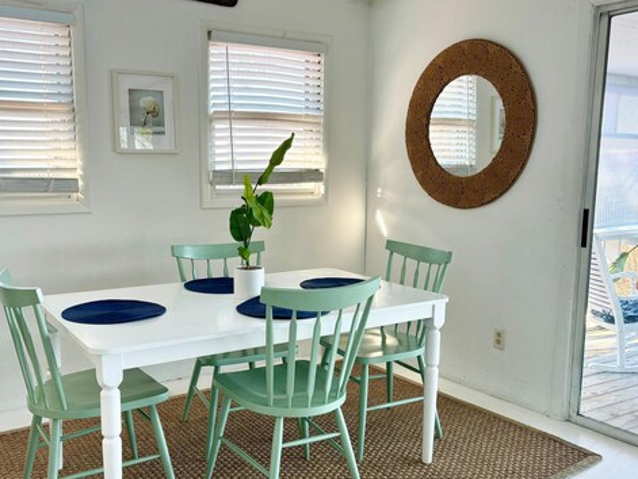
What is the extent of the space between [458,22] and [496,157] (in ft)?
2.66

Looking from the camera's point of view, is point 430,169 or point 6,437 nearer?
point 6,437

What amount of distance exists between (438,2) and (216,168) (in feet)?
5.21

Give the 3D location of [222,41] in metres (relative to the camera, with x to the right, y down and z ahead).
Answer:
(-0.54, -1.11, 3.61)

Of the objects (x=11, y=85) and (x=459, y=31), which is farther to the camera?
(x=459, y=31)

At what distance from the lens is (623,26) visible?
2.94m

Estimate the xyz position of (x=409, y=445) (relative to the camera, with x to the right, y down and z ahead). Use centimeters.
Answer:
(41, 94, 289)

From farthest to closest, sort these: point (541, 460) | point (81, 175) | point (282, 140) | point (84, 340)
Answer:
point (282, 140)
point (81, 175)
point (541, 460)
point (84, 340)

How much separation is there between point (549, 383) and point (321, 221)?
1672 millimetres

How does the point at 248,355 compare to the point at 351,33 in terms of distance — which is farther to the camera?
the point at 351,33

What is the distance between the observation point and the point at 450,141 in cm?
368

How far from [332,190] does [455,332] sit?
1.19 meters

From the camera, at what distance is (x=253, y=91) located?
379cm

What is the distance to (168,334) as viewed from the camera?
6.70 feet

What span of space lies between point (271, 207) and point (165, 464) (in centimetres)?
104

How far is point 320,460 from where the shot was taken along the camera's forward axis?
2718mm

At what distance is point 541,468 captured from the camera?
2676 mm

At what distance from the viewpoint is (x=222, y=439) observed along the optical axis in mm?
2417

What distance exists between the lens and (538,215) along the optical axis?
10.7ft

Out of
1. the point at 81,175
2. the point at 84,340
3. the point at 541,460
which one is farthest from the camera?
the point at 81,175

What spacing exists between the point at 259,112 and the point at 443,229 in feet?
4.22

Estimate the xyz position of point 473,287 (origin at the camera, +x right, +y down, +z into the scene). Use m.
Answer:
(0.87, 0.27, 3.63)

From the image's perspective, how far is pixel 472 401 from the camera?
345 centimetres
